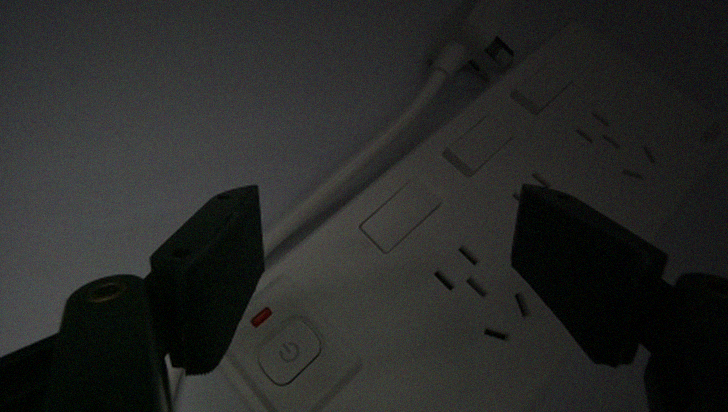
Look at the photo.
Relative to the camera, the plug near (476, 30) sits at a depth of 15.9 centimeters.
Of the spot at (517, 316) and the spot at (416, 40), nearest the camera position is the spot at (517, 316).
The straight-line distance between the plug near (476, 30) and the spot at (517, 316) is 11.8 centimeters.
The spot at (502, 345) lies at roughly 11.8 centimeters from the camera.
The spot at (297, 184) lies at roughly 16.2 centimeters from the camera.
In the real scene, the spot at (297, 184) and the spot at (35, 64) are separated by 14.3 centimeters, point to point.
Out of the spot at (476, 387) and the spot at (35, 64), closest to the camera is the spot at (476, 387).
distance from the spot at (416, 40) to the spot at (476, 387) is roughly 16.7 centimeters
